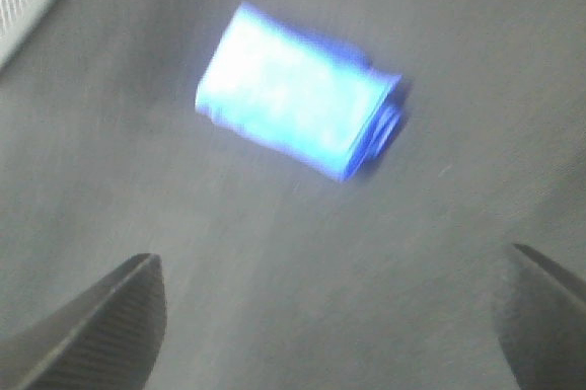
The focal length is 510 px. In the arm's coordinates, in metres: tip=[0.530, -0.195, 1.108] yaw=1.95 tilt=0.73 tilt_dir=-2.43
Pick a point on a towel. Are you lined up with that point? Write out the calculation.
Towel: pixel (295, 115)
Spot straight below the gripper: (425, 313)
Gap right in the picture ≈ -0.108 m
Gap up in the picture ≈ 0.179 m
Picture right, in the arm's axes = (cos(yaw), sin(yaw)) = (cos(1.95), sin(1.95)) = (-0.370, 0.929)
Picture up, in the arm's axes = (-sin(yaw), cos(yaw)) = (-0.929, -0.370)
Move = gap right · picture right + gap up · picture up = -0.108 · (-0.370, 0.929) + 0.179 · (-0.929, -0.370) = (-0.126, -0.167) m
Target = tip + move = (0.530, -0.195) + (-0.126, -0.167) = (0.404, -0.362) m
Length of the move = √((-0.126)² + (-0.167)²) = 0.209 m
Lined up (within 0.02 m)? 0.209 ≥ 0.02, so no
